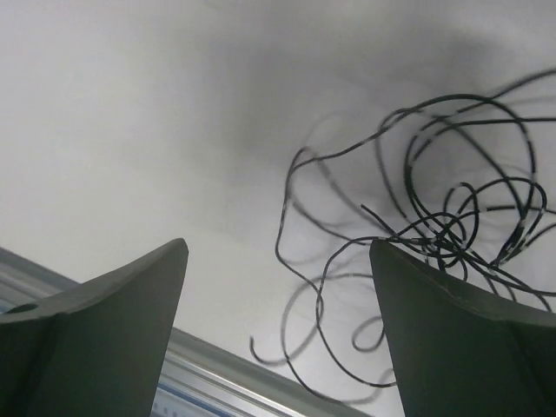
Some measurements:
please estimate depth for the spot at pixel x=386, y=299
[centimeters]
13.0 centimetres.
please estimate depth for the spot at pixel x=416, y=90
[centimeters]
12.5 centimetres.
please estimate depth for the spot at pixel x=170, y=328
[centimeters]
13.1 centimetres.
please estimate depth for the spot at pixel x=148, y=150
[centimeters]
17.6 centimetres.
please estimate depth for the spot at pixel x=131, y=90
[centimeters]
16.1 centimetres.
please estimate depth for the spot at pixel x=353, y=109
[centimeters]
13.5 centimetres.
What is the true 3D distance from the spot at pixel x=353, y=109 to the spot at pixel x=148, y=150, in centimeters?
10.6 centimetres.
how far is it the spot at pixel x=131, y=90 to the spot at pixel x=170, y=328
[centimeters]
11.1 centimetres.
